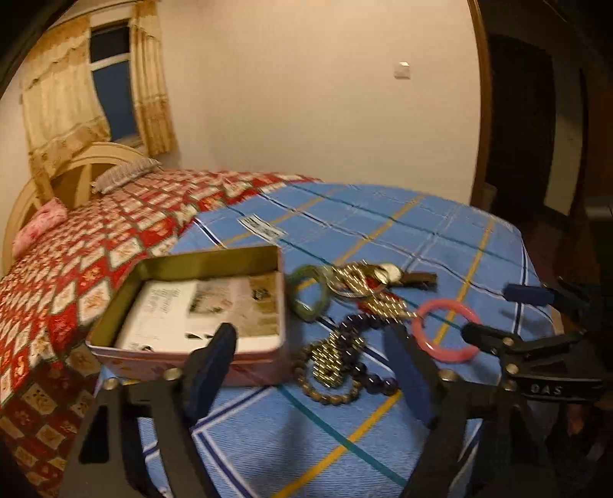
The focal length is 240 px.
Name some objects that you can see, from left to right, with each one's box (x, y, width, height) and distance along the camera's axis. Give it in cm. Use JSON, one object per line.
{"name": "white printed paper", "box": [238, 215, 49, 29], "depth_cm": 38.1}
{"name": "green jade bangle", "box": [286, 265, 45, 58], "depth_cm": 28.3}
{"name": "brown bead bracelet", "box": [293, 341, 69, 65], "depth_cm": 19.3}
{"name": "pink bangle", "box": [411, 298, 69, 65], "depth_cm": 17.2}

